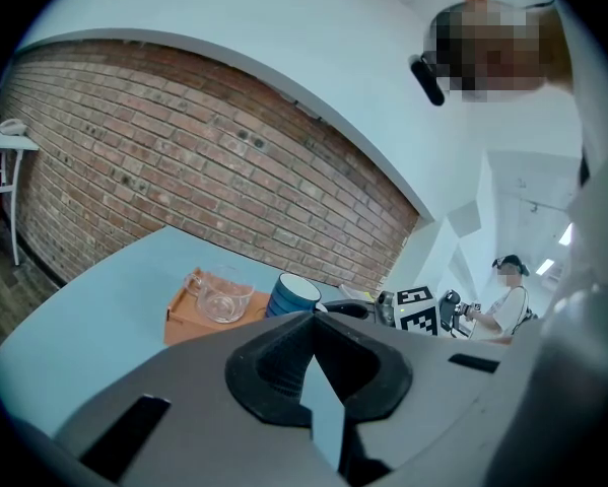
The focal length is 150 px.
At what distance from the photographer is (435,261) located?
2.714 ft

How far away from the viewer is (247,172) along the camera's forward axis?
53.6cm

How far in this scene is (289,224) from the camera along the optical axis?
65.2 centimetres

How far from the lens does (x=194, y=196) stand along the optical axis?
49.7 cm

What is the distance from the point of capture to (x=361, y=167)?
674 mm

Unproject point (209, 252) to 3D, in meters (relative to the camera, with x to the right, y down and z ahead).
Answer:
(-0.341, 0.032, 0.508)

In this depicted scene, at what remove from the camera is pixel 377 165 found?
2.281 feet

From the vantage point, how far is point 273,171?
565mm

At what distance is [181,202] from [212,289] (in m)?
0.465

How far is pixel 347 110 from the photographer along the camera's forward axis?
44.1 cm

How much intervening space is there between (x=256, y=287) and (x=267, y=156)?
0.481m

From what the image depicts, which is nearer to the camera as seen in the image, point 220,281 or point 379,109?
point 220,281

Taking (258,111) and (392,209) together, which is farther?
(392,209)

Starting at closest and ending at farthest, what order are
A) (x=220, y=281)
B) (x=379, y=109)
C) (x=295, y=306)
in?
(x=295, y=306)
(x=220, y=281)
(x=379, y=109)

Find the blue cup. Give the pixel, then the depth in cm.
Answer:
[291, 294], 21.2 cm

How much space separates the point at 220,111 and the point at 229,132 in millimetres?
98

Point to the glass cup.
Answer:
[217, 296]

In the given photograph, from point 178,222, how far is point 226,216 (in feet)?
0.653

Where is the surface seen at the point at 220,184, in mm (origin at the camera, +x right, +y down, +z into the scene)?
(-314, -221, 517)
